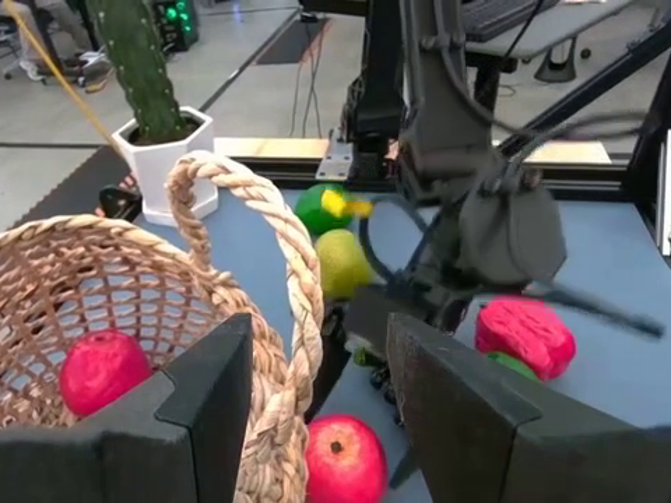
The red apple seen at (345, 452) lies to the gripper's right.
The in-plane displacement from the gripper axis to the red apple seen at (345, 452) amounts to 40 mm to the right and 199 mm down.
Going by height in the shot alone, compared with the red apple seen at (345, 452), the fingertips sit higher.
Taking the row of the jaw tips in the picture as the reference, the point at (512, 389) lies below it.
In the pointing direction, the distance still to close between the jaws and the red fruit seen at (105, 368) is 243 mm.
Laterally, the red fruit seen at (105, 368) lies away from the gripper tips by 164 mm to the left.
